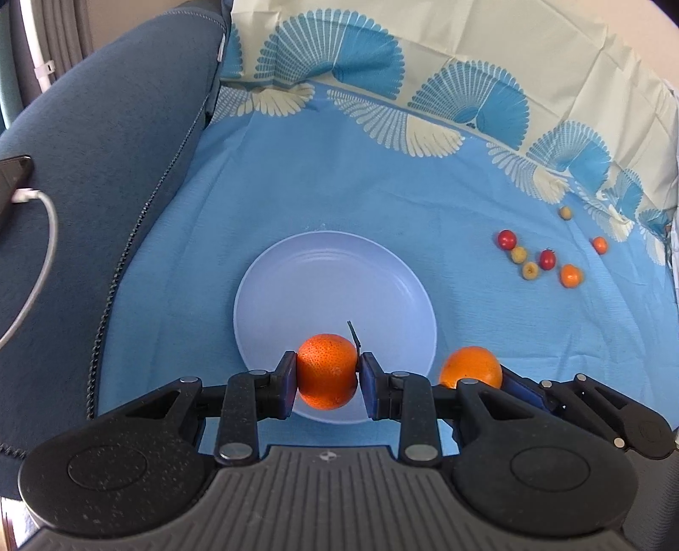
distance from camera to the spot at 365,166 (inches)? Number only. 16.5
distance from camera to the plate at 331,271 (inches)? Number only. 12.6
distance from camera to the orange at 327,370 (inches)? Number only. 5.1
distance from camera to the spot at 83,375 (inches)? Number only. 7.1
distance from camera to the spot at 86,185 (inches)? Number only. 7.4
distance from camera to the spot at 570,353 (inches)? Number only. 13.3
